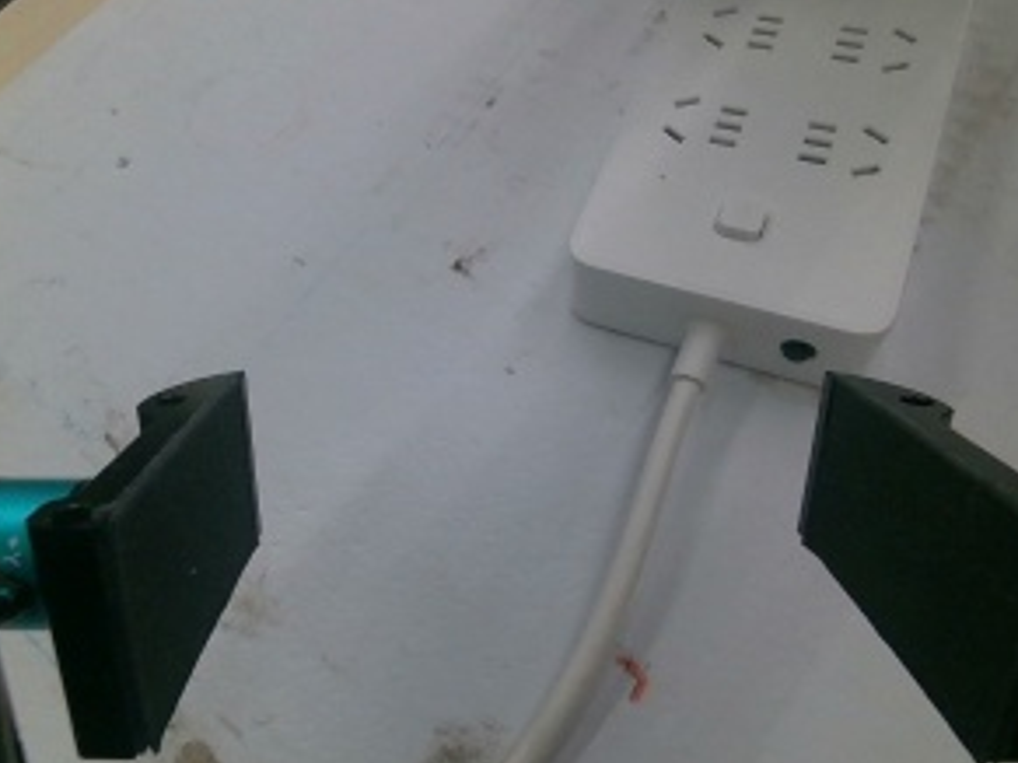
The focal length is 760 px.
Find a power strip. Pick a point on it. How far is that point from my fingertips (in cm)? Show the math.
Where the fingertips would meet: at (526, 460), depth ~ 11.4 cm
Power strip: at (746, 225), depth ~ 20.4 cm
Forward = object depth - fingertip depth = 20.4 - 11.4 = 9.0 cm
Right of the fingertips ~ 6.7 cm
Down from the fingertips ~ -5.7 cm
Straight-line distance = sqrt(forward**2 + right**2 + down**2) = sqrt(9.0**2 + 6.7**2 + (-5.7)**2) = 12.6 cm
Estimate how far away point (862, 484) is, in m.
0.097
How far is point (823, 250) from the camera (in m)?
0.200
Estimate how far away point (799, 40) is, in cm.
23.5
